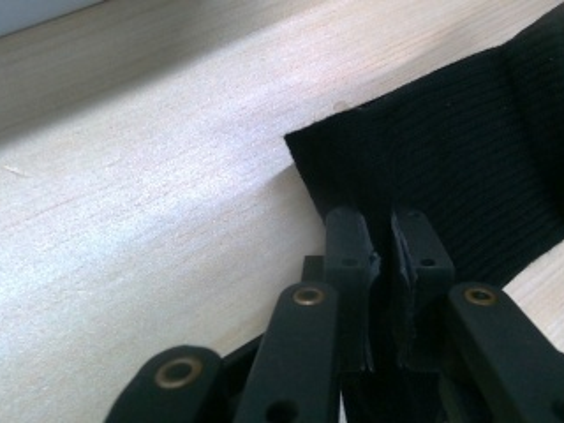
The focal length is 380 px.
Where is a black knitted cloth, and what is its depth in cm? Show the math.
Location: (506, 145)
Edge pixels: (439, 71), (530, 262)
Apparent size = √((530 - 439)² + (262 - 71)²) = 212 px
Real size ≈ 6.9 cm
Depth = focal length · real size / apparent size = 380 · 6.9 / 212 = 12.4 cm
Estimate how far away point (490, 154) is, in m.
0.122
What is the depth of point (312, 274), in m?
0.091
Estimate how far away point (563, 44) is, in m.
0.119
